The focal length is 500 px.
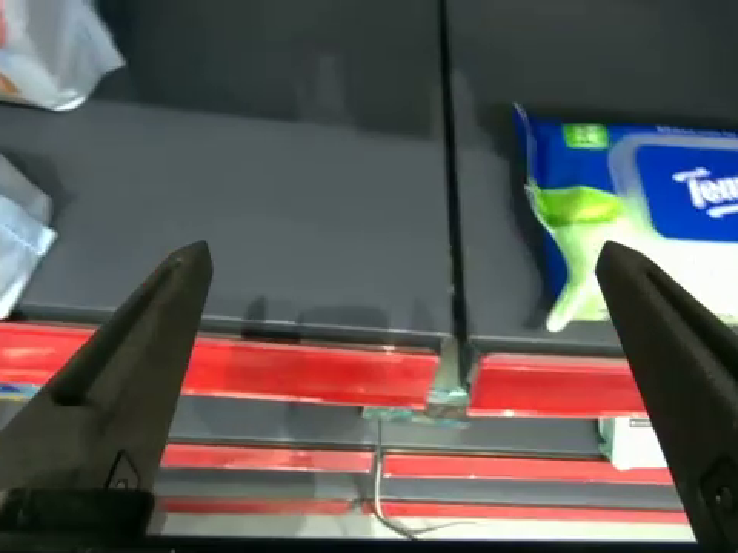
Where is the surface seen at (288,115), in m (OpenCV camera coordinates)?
(-0.049, -0.098, 0.306)

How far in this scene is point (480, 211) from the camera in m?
0.291

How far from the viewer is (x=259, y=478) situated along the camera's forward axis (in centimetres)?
91.2

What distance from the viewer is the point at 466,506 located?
3.063ft

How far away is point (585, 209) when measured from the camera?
0.246 meters

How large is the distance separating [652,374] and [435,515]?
0.959m

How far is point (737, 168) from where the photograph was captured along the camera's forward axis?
0.259 meters

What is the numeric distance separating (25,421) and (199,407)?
57.8 centimetres

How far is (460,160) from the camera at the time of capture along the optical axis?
1.005 feet

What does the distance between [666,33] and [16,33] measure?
426mm

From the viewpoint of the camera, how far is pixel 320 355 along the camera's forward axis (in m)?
0.244

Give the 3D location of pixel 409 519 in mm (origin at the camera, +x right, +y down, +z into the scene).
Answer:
(78, 467, 959)

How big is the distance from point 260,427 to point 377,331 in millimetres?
411

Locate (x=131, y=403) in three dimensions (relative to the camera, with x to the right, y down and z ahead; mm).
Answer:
(-39, 21, 81)

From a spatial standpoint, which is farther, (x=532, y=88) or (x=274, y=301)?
(x=532, y=88)

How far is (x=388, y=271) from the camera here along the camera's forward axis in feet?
0.872

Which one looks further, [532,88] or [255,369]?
[532,88]

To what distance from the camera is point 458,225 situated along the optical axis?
0.939ft

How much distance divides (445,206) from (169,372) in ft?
0.713
